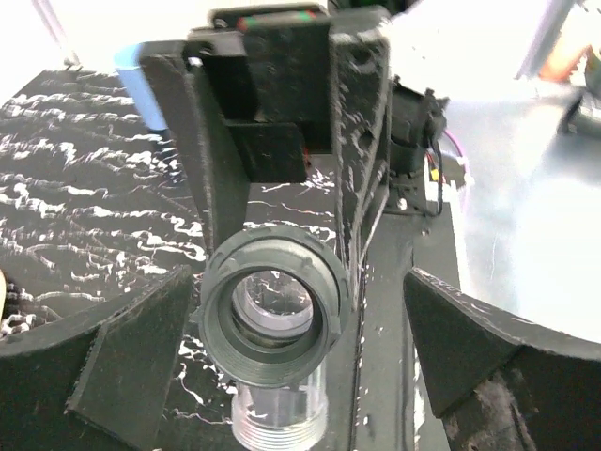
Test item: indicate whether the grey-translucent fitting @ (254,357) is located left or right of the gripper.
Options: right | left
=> left
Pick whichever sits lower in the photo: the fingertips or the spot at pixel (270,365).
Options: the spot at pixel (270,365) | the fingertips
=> the spot at pixel (270,365)
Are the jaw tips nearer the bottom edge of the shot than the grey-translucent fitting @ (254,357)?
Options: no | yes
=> no
